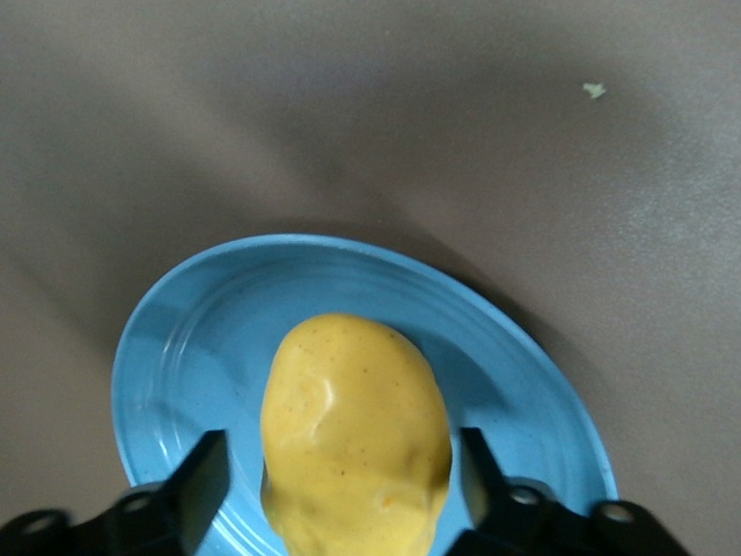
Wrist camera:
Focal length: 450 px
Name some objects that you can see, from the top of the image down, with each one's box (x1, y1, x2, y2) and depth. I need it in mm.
- small white scrap: [582, 83, 607, 100], 122 mm
- blue plate: [112, 234, 617, 556], 186 mm
- yellow potato: [261, 314, 452, 556], 122 mm

